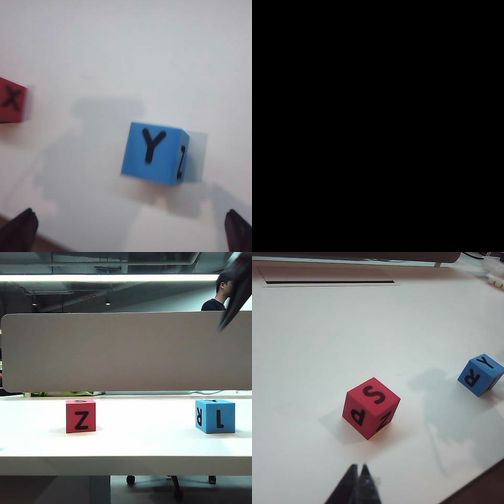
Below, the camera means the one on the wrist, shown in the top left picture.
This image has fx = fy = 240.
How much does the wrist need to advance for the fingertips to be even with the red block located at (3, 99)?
21.4 cm.
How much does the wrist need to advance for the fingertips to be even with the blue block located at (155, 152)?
10.9 cm.
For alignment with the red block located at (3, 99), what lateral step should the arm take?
18.8 cm to the left.
